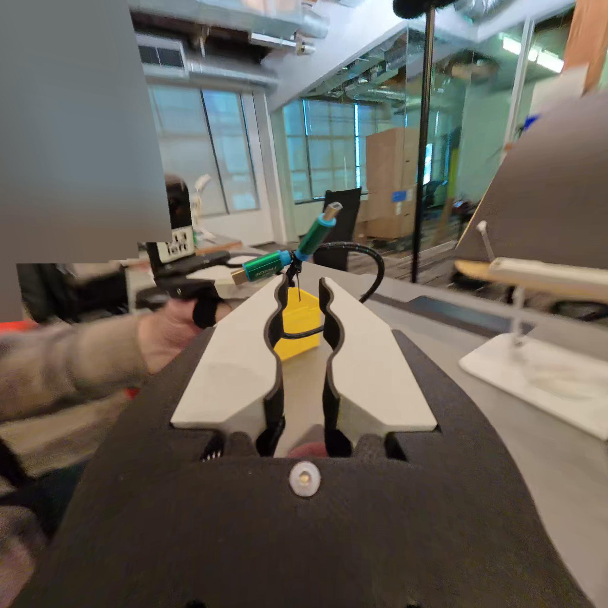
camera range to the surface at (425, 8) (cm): 145.2
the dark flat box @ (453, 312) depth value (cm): 61.2
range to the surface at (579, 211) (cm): 33.5
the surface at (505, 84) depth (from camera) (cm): 353.7
